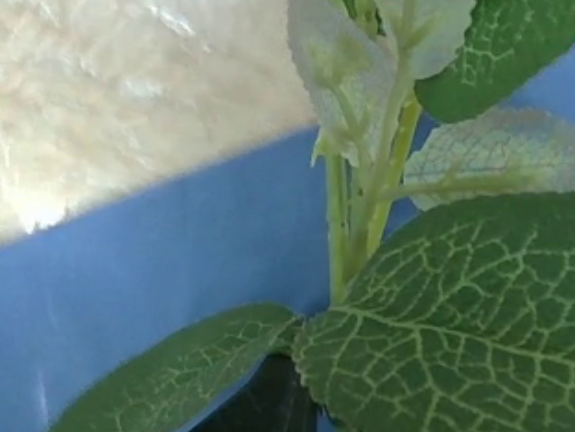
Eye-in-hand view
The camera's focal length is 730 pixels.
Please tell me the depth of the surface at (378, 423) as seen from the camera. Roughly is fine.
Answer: It's about 78 millimetres away.
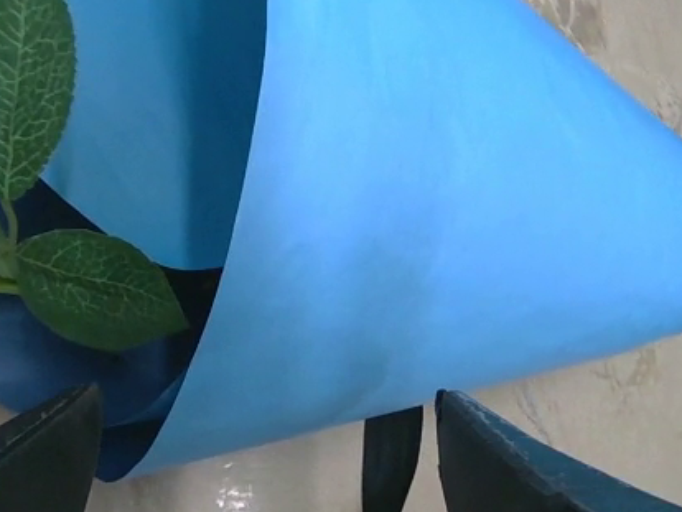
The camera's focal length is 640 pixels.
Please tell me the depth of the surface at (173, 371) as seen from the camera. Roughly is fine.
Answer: It's about 216 millimetres away.
